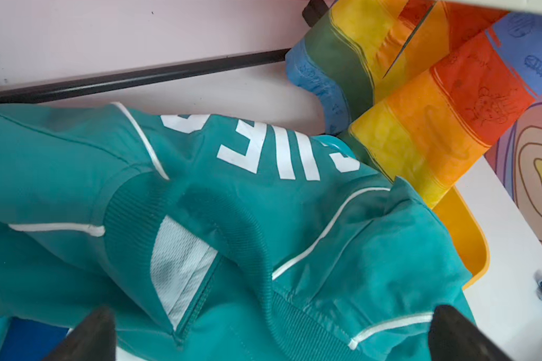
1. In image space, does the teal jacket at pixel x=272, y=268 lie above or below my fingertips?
above
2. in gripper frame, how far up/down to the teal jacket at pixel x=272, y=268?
down: 93mm
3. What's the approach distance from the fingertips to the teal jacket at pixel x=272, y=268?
106mm
